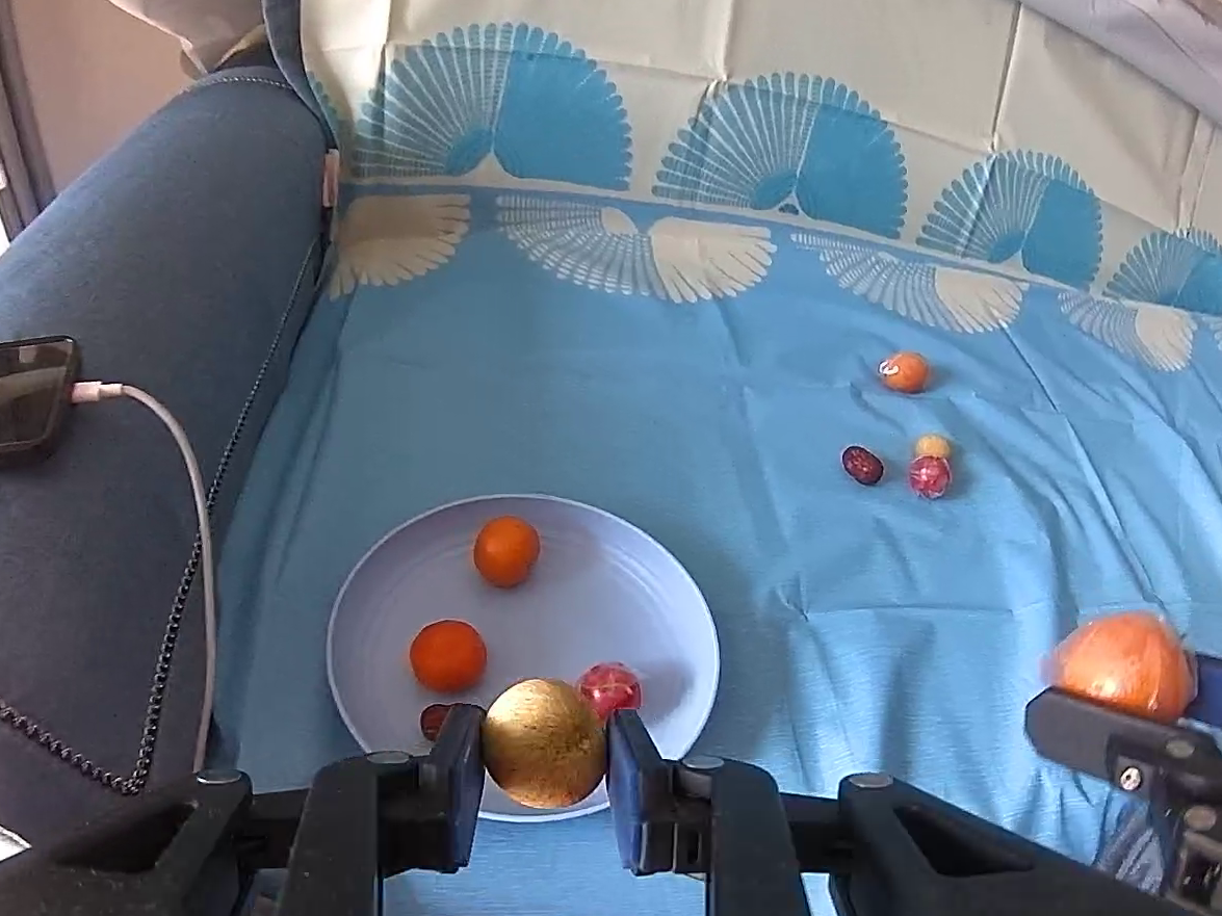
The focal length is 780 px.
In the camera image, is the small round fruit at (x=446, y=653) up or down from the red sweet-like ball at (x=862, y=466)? down
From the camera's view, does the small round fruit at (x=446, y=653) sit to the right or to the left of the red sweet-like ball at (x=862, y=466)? left
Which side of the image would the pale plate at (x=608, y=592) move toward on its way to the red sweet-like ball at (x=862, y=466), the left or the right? right
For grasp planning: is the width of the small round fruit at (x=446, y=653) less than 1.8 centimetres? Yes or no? no
